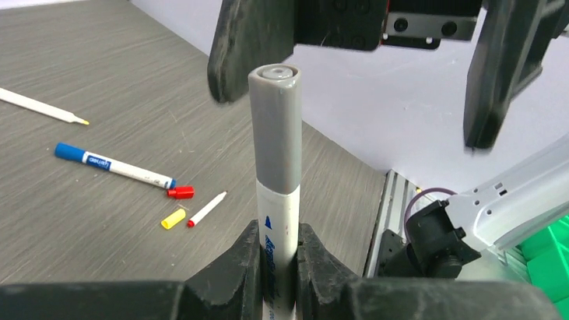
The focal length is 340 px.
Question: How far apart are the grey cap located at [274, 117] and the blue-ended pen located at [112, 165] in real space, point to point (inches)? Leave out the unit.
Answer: 15.7

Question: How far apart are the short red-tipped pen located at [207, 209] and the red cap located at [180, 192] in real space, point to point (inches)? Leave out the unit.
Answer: 1.6

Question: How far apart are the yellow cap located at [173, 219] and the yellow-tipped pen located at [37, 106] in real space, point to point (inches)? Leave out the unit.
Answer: 9.2

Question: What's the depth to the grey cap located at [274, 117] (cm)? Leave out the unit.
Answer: 7.7

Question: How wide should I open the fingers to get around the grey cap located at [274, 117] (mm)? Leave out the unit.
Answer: 12

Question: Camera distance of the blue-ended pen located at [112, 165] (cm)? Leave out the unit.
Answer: 41.5

